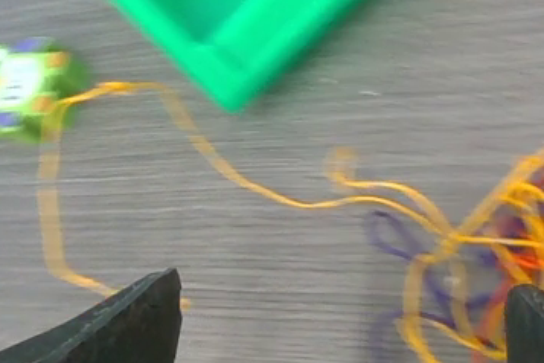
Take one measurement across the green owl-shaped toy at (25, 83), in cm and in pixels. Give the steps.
Physical size ≈ 5.6 cm
Edge pixels: (3, 136), (44, 38)
Apparent size = √((44 - 3)² + (136 - 38)²) = 106 px
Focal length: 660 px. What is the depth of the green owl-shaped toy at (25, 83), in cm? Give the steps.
Distance from the camera = focal length × physical size / apparent size = 660 × 5.6 / 106 = 34.9 cm
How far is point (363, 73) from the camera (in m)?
0.291
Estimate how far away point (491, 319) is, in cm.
23.9
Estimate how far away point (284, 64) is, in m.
0.279
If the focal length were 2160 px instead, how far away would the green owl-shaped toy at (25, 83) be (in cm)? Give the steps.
Distance from the camera = focal length × physical size / apparent size = 2160 × 5.6 / 106 = 114.1 cm
